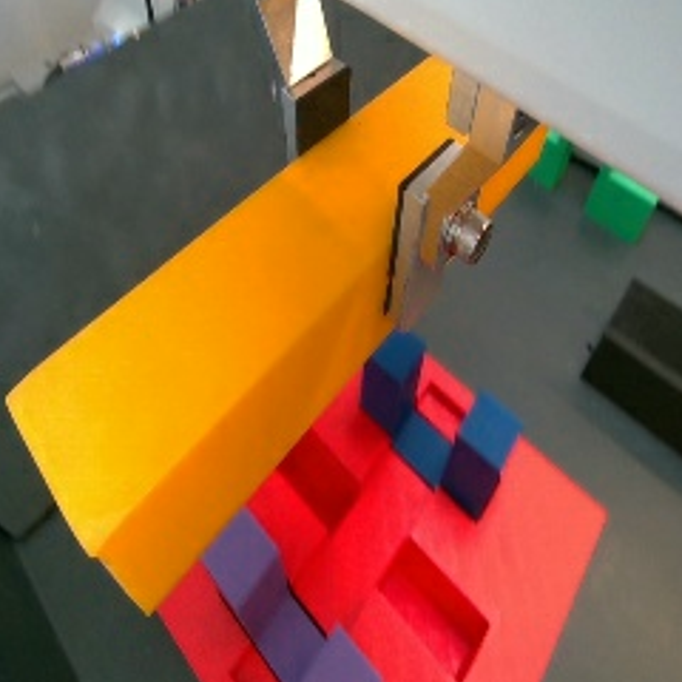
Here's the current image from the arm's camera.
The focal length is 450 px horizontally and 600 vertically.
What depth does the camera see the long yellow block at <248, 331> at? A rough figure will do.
11 cm or so.
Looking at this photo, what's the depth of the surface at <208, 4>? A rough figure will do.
I'd estimate 41 cm.
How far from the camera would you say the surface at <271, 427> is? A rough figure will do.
I'd estimate 12 cm.
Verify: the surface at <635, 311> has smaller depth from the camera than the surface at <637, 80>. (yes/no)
No.
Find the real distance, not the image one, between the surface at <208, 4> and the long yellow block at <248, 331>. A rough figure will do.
The distance is about 39 cm.
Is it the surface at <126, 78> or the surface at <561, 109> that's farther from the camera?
It would be the surface at <126, 78>.
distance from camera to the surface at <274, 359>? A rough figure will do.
Estimated at 11 cm.
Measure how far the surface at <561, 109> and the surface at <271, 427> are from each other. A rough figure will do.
Roughly 9 cm.
